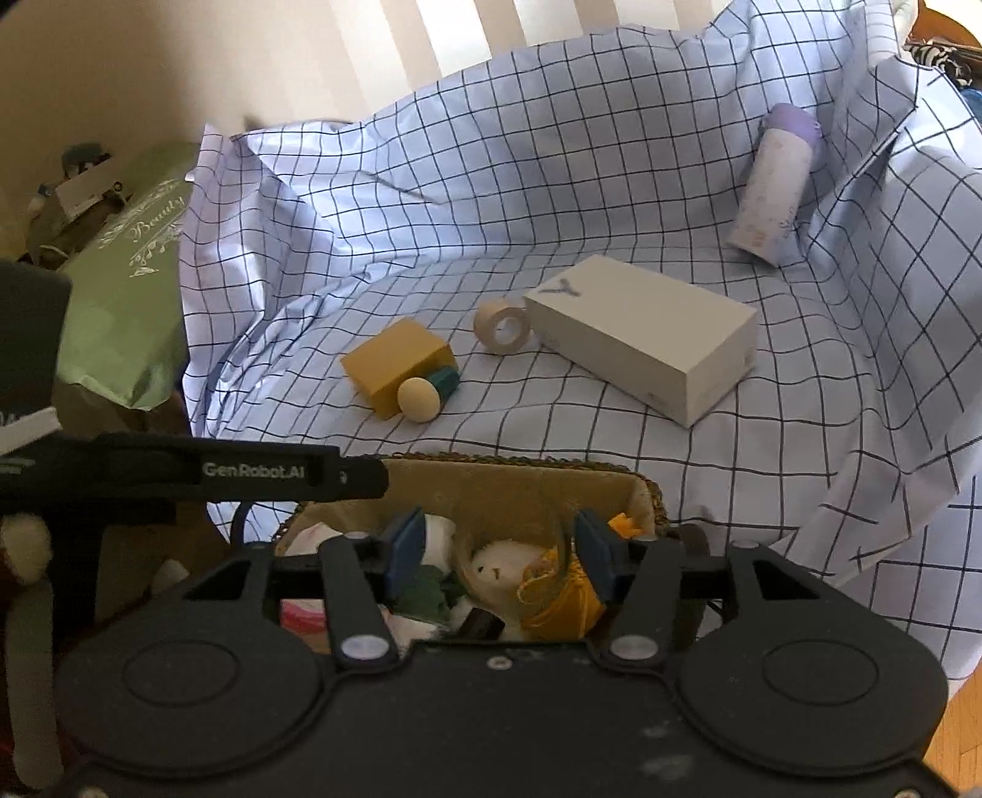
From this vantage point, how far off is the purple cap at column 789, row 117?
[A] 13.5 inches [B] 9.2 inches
A
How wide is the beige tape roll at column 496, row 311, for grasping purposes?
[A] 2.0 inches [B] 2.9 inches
A
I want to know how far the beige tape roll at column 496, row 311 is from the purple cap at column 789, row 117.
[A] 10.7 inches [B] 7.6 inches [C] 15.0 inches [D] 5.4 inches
C
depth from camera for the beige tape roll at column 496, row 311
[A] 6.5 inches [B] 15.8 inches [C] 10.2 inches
B
